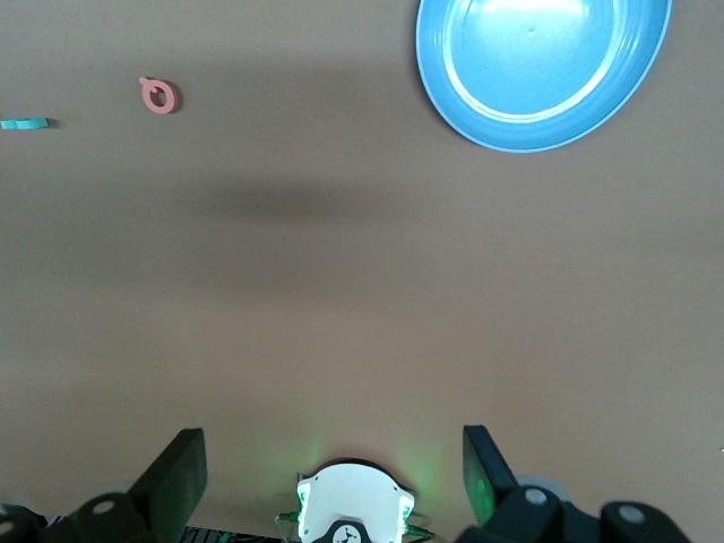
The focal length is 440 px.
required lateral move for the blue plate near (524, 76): Right
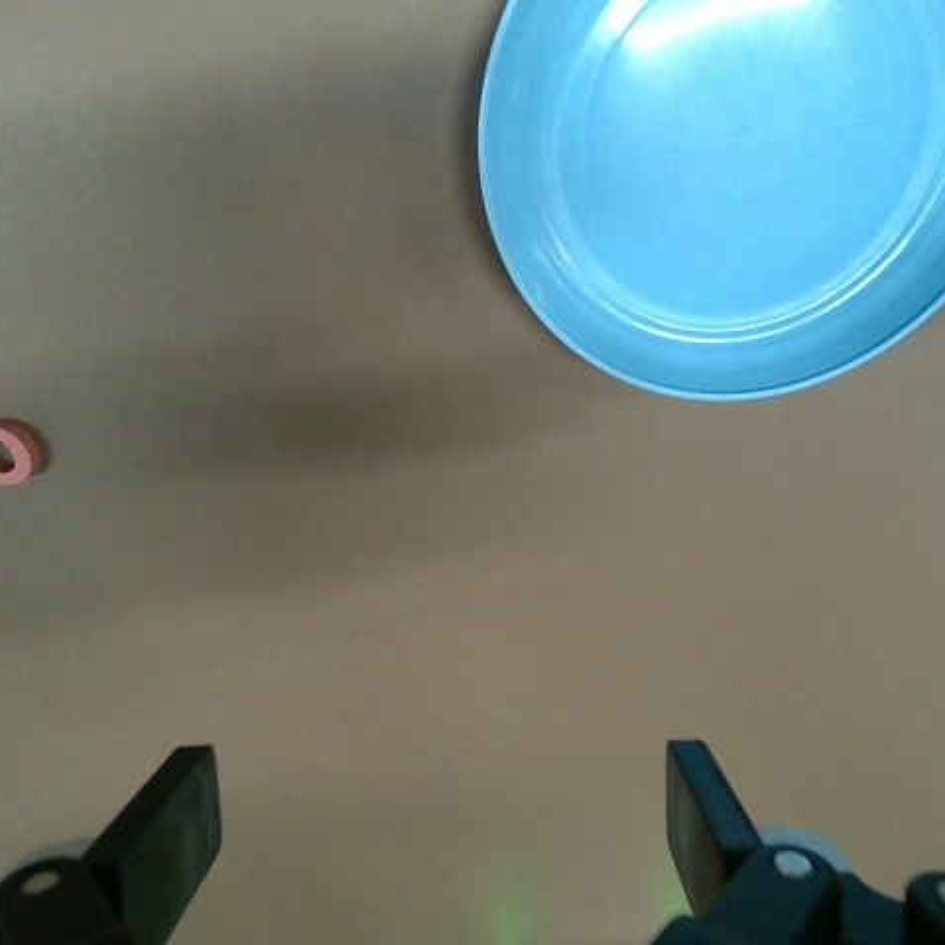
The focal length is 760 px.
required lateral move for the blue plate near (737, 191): Right
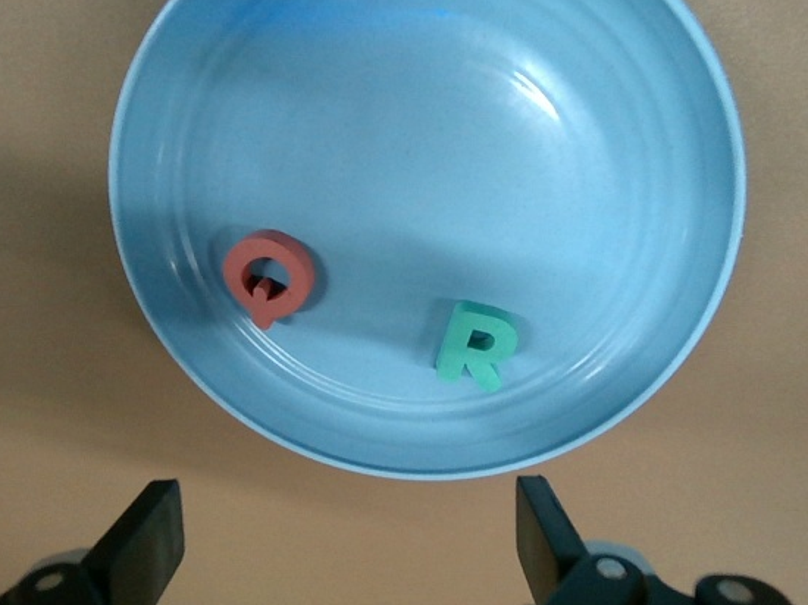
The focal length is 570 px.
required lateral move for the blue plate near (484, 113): Right
